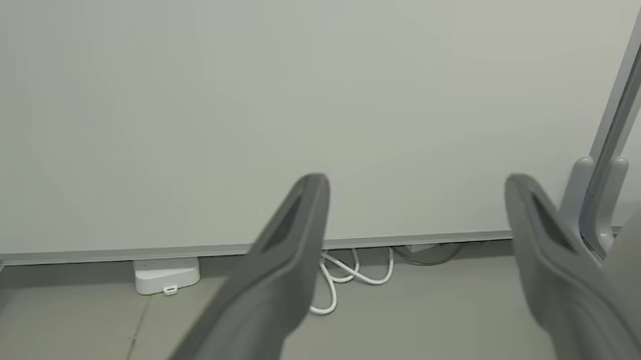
The point at column 27, row 140 — depth? In cm, please. Answer: 69.0 centimetres
Give me the depth of the point at column 626, row 136. In cm, please. Answer: 76.1 centimetres
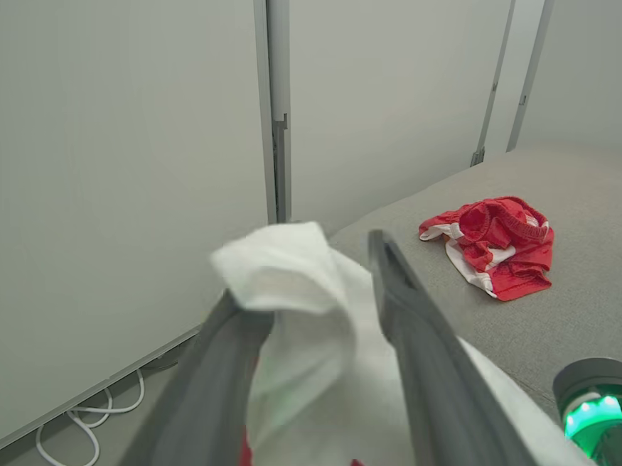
The point at column 31, row 69 — depth? In cm, please. Answer: 43.7 centimetres
Give me the depth of the point at column 493, row 13. In cm, please. Answer: 109.2 centimetres
